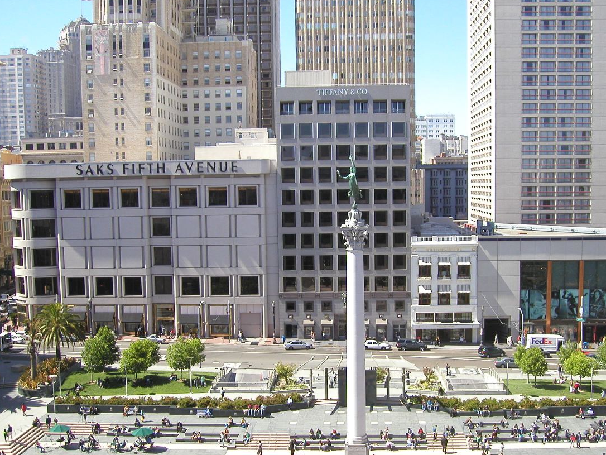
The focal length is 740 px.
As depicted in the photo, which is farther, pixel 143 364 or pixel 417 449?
pixel 143 364

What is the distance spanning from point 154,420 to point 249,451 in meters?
11.5

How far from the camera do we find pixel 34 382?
76.4 metres

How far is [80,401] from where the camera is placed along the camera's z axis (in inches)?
2791

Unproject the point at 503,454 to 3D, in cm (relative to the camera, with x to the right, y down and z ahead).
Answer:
(1624, 1834, 5930)

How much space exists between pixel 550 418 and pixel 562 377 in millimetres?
12364

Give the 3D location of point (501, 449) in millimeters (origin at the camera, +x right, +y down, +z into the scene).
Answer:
(16051, 17924, 59127)

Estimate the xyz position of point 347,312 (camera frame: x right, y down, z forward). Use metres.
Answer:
(3.15, 5.94, 51.64)

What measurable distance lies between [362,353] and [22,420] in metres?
35.6

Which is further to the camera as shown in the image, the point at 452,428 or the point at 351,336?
the point at 452,428

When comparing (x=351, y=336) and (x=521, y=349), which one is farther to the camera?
(x=521, y=349)

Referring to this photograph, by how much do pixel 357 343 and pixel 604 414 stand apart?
30.5 m

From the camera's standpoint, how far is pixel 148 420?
68318 millimetres

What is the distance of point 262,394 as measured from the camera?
73.6m

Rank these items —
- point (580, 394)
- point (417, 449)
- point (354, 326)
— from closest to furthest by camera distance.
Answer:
point (354, 326), point (417, 449), point (580, 394)

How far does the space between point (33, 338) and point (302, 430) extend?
32.4 m

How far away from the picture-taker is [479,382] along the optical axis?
74459 millimetres

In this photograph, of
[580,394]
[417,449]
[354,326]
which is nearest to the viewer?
[354,326]

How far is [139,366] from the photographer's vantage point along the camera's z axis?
76.5 m

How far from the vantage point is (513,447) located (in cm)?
6138

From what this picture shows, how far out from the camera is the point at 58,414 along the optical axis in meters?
69.9

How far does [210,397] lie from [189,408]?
3.00 m

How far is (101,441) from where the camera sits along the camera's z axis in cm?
6447
